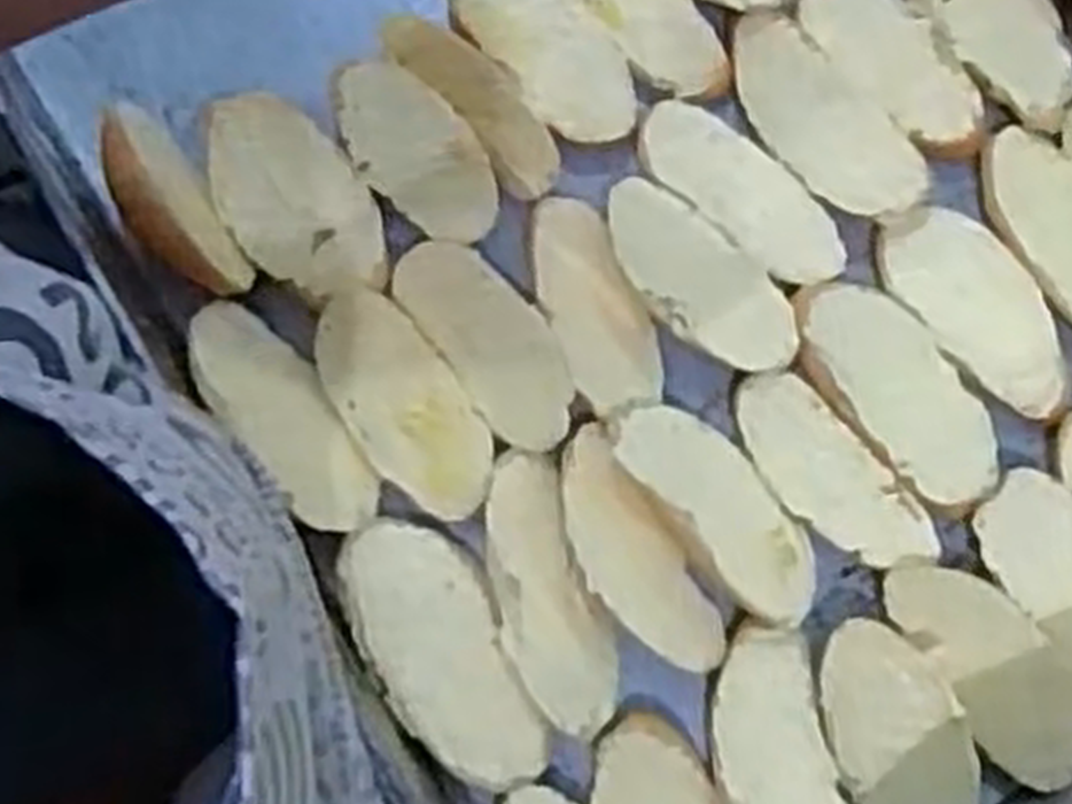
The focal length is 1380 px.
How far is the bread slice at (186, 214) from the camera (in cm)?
48.8
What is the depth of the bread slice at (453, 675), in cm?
46.3
